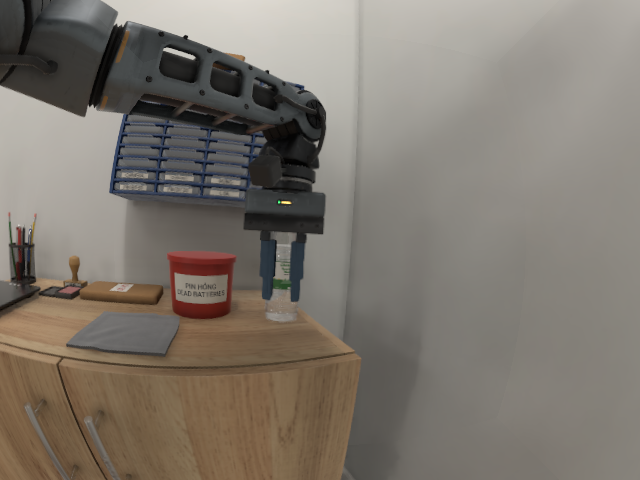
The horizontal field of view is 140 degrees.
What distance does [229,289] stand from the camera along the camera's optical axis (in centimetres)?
46.6

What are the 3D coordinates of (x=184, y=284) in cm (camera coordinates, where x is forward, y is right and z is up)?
(40.8, -23.4, -7.7)

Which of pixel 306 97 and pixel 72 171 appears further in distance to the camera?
pixel 72 171

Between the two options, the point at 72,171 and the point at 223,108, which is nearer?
the point at 223,108

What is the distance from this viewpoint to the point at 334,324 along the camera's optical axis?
0.809m

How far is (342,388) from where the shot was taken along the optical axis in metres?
0.324

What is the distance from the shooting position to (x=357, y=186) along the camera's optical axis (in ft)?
2.617

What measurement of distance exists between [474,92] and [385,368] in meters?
0.681

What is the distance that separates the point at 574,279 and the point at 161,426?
0.582 meters

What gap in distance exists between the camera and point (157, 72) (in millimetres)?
145

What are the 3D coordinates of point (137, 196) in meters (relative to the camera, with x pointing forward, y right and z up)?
(0.460, -0.389, 0.093)

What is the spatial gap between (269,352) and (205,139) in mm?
421

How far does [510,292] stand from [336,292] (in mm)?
535

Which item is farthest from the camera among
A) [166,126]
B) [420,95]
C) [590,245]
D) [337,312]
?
[337,312]

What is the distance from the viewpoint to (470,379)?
1.273 feet

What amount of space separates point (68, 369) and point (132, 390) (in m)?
0.086

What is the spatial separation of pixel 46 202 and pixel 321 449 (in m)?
0.864

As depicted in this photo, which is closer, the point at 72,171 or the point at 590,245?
the point at 590,245

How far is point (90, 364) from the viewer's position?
197 millimetres

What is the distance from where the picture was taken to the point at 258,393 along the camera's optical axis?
0.900ft

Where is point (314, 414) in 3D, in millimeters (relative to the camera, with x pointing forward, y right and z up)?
(308, -8, -242)

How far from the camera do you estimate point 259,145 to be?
0.523 meters

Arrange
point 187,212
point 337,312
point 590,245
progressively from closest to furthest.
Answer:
point 590,245 → point 187,212 → point 337,312
